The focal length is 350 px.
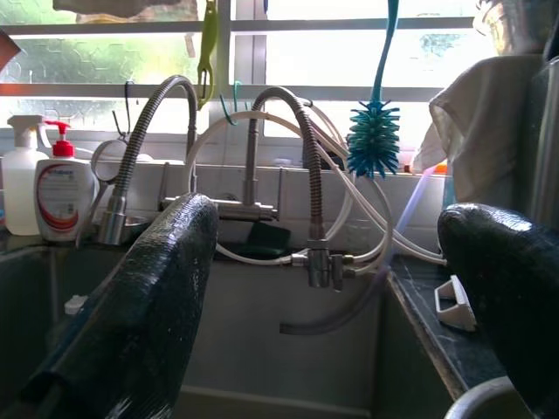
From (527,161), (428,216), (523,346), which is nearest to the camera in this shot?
(523,346)

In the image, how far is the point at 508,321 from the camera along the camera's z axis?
75 millimetres

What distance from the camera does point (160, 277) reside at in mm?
62

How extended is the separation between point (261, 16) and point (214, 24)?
9.5 cm

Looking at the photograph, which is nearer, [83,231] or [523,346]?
[523,346]

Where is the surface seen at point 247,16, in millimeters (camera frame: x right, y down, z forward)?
(-60, -329, 603)

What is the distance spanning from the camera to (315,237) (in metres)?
0.388

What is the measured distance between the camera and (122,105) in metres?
0.625

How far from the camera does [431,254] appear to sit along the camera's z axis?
468 millimetres

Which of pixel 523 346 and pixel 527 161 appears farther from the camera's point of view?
pixel 527 161

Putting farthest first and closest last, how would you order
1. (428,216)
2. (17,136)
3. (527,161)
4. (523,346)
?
1. (17,136)
2. (428,216)
3. (527,161)
4. (523,346)

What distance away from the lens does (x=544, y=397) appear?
0.221 ft

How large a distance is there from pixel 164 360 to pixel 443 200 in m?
0.498

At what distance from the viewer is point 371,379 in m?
0.501

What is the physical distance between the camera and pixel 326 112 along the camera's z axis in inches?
22.80

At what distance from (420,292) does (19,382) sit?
1.946ft

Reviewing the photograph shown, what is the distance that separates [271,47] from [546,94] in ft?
1.473

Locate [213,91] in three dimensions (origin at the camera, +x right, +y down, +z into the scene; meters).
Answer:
(-0.109, -0.183, 0.556)

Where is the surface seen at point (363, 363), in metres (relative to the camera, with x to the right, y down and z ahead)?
(0.121, 0.235, 0.515)

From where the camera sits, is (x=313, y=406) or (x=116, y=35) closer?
(x=313, y=406)

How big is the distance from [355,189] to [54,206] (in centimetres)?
47.4

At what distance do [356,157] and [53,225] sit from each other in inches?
19.24

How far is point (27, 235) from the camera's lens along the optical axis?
1.923 ft
